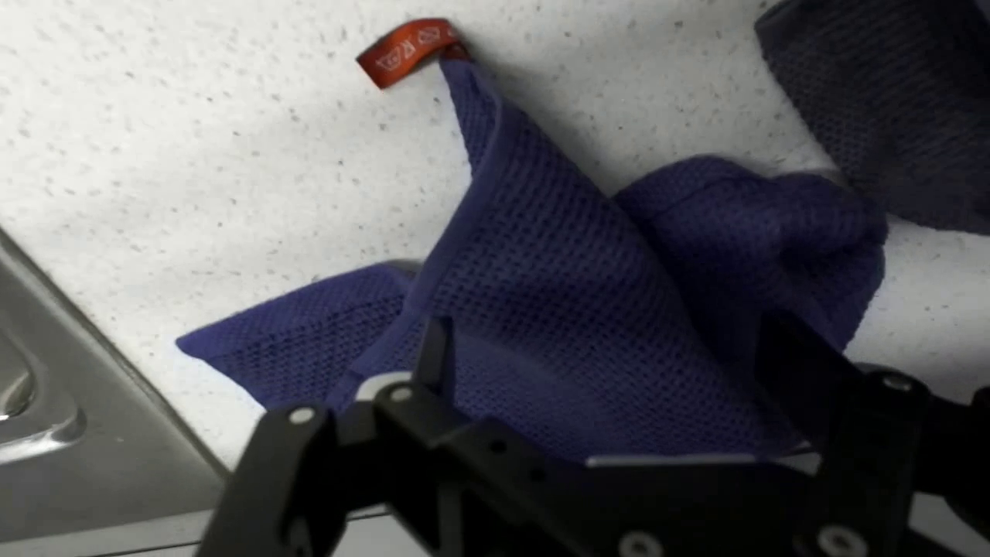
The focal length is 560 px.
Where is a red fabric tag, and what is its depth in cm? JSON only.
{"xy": [411, 52], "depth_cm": 17.3}
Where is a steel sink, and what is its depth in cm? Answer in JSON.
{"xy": [123, 456], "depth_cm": 30.7}
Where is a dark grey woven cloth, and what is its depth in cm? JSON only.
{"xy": [889, 109], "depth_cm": 18.7}
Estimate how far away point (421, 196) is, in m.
0.211
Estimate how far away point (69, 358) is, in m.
0.262
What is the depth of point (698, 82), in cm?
18.5
